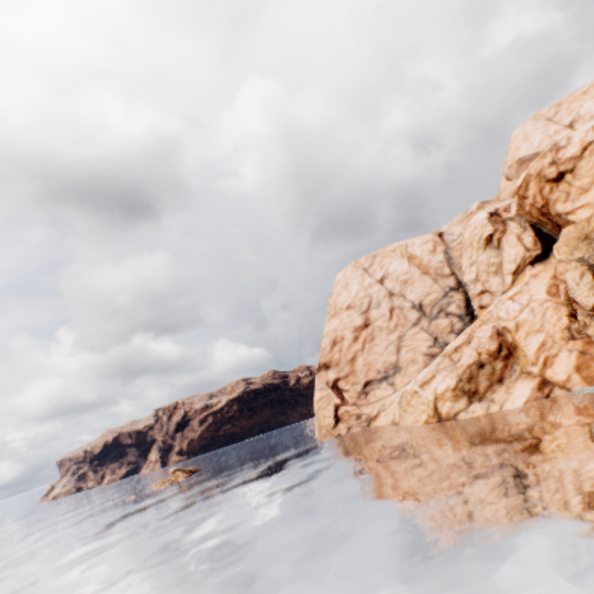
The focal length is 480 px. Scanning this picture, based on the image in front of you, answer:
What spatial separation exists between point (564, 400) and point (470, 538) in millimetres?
25968

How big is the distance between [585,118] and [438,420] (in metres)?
55.6

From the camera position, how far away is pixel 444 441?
39.7 meters

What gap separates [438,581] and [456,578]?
67cm

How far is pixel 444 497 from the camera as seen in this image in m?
25.2

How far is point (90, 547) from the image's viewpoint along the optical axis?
46.4 m

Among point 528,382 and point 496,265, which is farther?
point 496,265

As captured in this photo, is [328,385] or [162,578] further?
[328,385]

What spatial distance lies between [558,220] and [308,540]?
4629 centimetres

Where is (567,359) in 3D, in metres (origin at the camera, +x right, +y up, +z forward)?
(25.81, -6.10, 44.32)

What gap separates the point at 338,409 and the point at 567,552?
183ft

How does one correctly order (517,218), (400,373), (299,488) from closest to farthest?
(299,488), (517,218), (400,373)

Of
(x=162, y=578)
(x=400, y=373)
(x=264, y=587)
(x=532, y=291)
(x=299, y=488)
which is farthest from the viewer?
(x=400, y=373)

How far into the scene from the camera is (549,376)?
1744 inches

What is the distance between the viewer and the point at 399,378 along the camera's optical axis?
74494 millimetres

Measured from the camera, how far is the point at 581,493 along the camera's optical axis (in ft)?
64.5

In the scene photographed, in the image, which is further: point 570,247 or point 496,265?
point 496,265

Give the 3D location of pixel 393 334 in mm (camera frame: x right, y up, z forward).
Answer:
(16046, -6372, 78726)

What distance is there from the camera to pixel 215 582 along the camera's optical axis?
24340mm

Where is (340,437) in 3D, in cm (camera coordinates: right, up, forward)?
(615, -1963, 6588)

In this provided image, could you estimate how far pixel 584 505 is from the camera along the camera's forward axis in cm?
1837

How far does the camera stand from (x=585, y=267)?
38.6 metres

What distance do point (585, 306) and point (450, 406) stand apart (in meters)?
17.6
